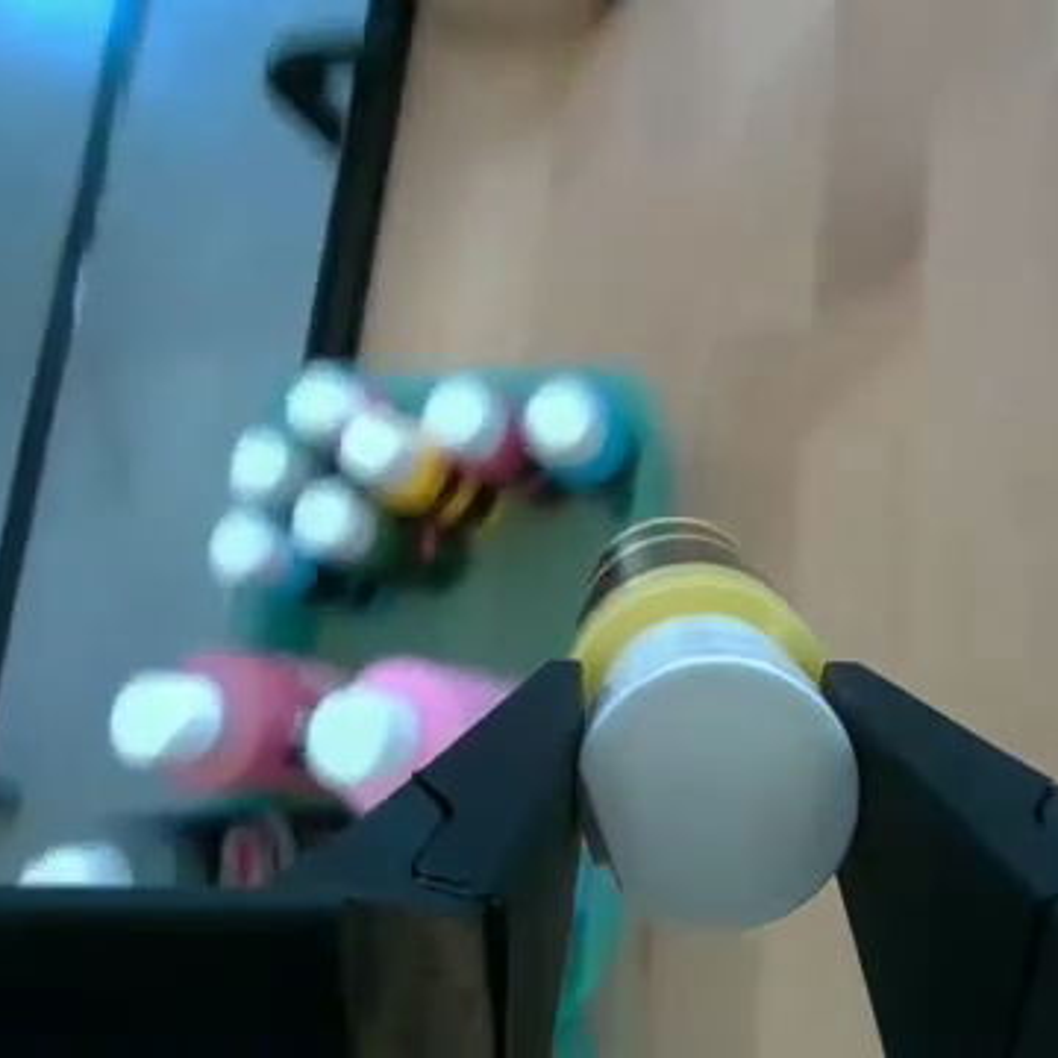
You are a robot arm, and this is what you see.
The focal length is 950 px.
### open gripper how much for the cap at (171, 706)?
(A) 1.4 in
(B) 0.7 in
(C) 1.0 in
A

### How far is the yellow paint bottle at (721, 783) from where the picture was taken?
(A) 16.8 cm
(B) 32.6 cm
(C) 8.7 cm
C

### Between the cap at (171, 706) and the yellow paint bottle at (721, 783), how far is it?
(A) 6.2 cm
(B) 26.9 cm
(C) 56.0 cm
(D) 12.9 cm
B

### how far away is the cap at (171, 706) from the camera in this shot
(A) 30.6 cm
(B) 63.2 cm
A

